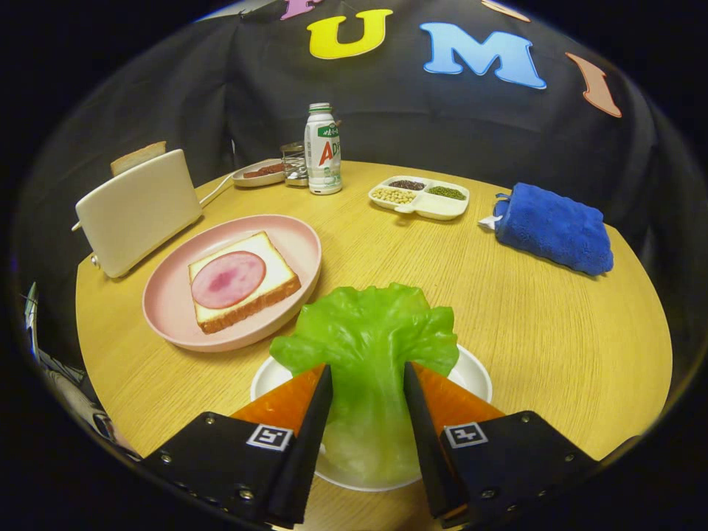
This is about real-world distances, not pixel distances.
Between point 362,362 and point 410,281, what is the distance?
116 mm

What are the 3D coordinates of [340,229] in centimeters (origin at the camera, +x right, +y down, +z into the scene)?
(-1.9, -5.5, 31.7)

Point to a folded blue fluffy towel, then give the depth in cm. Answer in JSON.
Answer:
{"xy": [553, 227], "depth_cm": 21.2}

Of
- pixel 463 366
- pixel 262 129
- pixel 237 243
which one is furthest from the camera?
pixel 262 129

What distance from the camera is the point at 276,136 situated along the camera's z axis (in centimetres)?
71.2

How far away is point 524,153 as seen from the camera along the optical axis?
426mm

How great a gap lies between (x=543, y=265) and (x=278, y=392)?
0.992ft

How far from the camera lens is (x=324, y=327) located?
15.5 cm

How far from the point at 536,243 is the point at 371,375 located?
0.261 meters

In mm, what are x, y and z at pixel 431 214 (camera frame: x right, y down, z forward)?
(108, -82, 316)

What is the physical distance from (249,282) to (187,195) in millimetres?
274

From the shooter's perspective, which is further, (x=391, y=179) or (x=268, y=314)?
(x=391, y=179)

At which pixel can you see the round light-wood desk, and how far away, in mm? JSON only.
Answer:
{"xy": [554, 332], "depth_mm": 146}

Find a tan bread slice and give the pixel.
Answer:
(137, 157)

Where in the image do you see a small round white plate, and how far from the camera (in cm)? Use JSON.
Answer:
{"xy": [474, 372], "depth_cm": 12.5}

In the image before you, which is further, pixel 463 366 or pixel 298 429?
pixel 463 366

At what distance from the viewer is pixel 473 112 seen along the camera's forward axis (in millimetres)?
422

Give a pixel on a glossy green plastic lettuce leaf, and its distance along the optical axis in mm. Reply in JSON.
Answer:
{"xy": [366, 347], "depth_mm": 142}

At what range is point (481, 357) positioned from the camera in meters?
0.148

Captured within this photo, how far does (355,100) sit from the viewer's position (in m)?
0.533

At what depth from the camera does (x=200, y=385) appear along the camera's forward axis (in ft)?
0.458

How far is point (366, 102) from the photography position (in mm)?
527

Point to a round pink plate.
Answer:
(168, 310)
